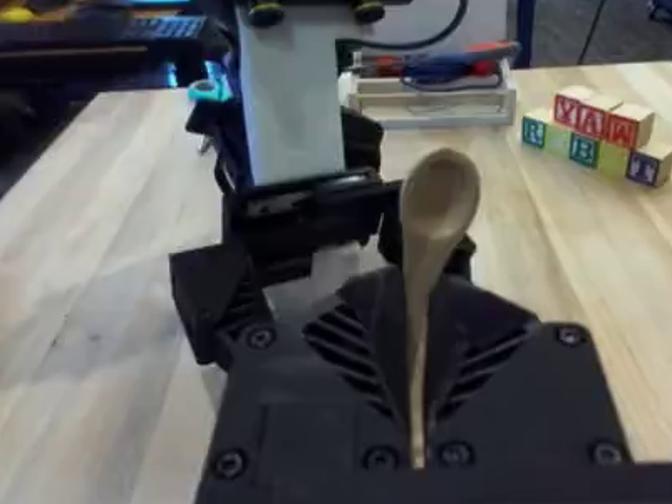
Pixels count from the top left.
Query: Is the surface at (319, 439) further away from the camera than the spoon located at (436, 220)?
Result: No
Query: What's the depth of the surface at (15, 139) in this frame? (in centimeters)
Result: 256.0 centimeters
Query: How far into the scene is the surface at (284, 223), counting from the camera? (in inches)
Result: 15.2 inches
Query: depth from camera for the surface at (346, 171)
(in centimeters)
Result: 39.4 centimeters
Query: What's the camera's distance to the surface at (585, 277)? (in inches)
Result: 17.3 inches
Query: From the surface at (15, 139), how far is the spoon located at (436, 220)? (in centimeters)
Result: 271.8 centimeters
